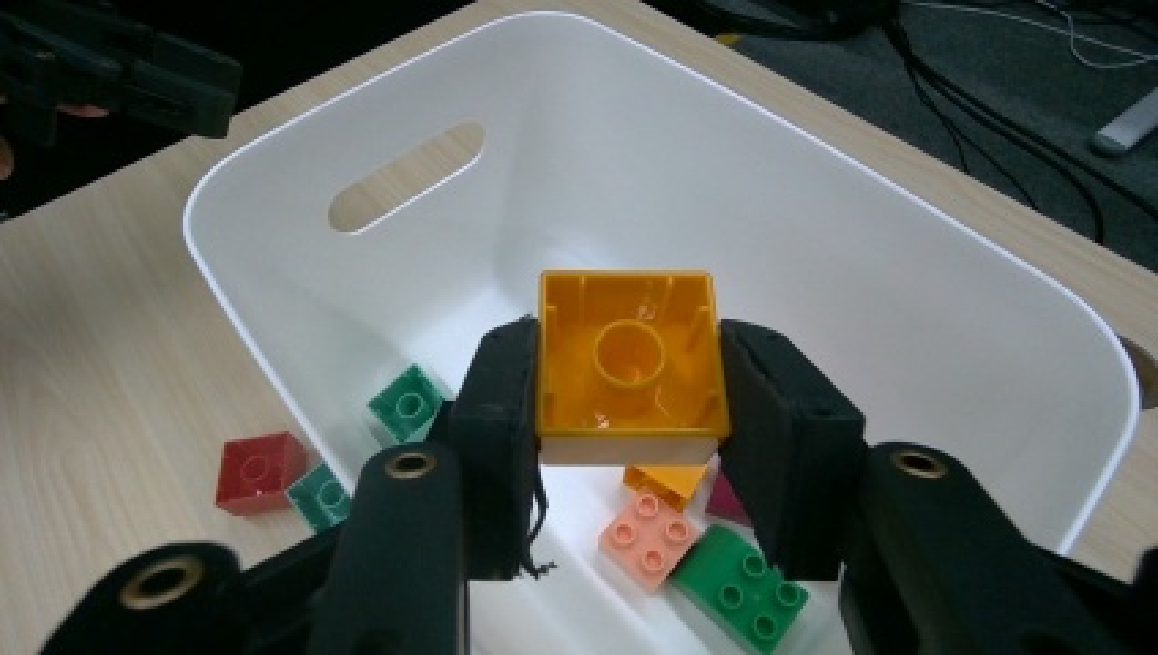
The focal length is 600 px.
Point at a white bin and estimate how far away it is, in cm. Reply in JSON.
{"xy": [637, 170], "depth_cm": 28.2}
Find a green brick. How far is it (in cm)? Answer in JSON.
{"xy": [741, 593], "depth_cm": 23.5}
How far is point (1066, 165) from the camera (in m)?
1.30
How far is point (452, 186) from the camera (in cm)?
29.0
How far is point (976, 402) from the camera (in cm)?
20.2
